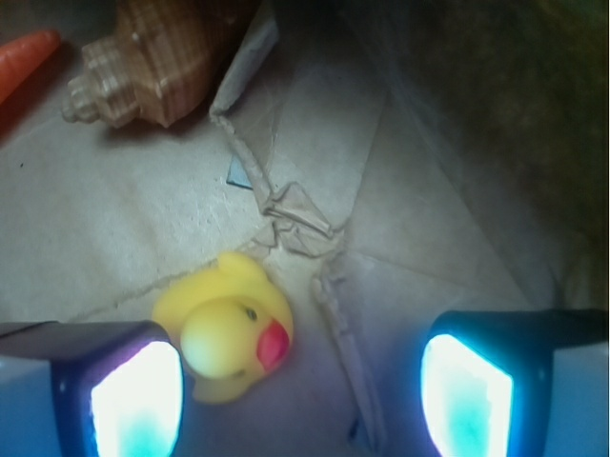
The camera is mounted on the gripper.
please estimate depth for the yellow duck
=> 6.3 centimetres
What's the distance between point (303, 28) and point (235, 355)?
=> 9.5 centimetres
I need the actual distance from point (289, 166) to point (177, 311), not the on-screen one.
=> 5.0 centimetres
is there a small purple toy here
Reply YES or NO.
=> NO
